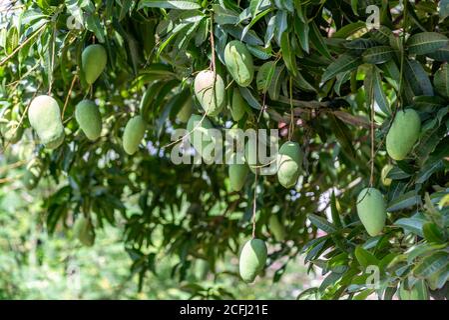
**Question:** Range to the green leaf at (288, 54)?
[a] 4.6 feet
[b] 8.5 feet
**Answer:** b

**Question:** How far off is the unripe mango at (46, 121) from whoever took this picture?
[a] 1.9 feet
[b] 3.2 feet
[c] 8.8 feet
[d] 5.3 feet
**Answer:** c

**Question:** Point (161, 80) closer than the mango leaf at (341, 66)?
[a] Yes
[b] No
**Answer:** b

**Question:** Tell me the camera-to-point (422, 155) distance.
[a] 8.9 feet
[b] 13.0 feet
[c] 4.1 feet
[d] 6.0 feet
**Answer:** a

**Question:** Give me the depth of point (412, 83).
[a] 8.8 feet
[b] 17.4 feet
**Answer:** a

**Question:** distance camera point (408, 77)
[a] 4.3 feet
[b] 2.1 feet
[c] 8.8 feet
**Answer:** c

